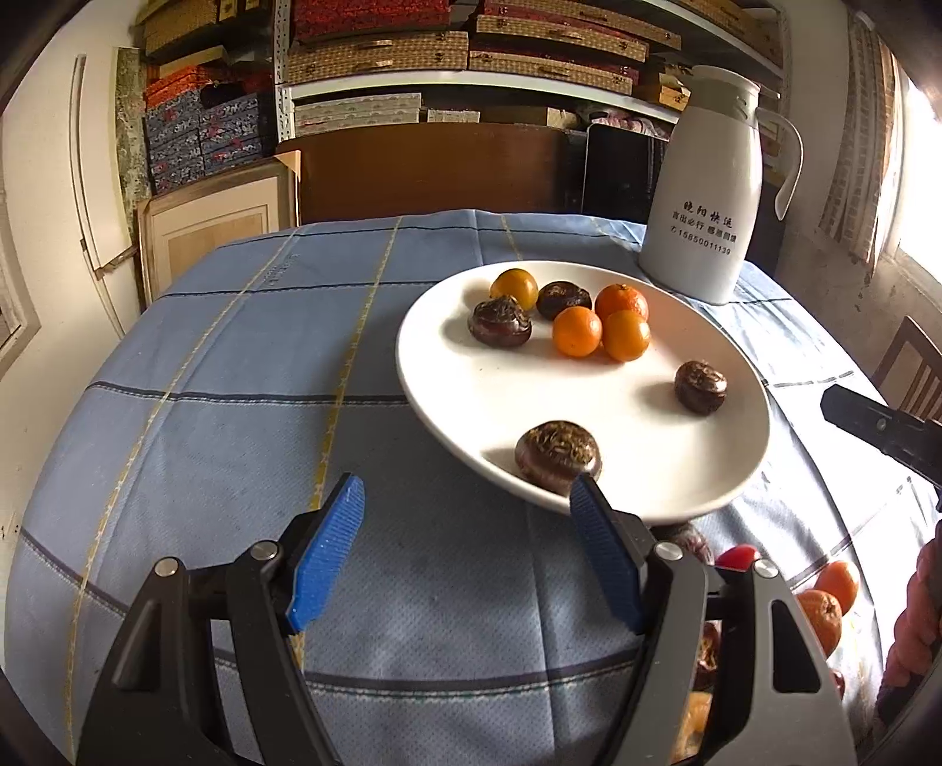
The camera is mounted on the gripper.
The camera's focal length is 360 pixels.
Query: From which side should air be blown at the white thermos jug to move it toward the photo's middle, left or right?
Result: right
Query: For someone standing behind the camera and facing the same way, is the dark round fruit at x=498, y=323 to their left or right of the white thermos jug?
Result: left
Query: Asked which side of the dark round fruit at x=498, y=323 the cherry tomato at x=740, y=557 is on, which answer would be the truth, left or right?
Result: right
Query: Turn this picture upside down. Is the tangerine at x=577, y=328 then on the right or left of the cherry tomato at x=740, y=557?
Result: right
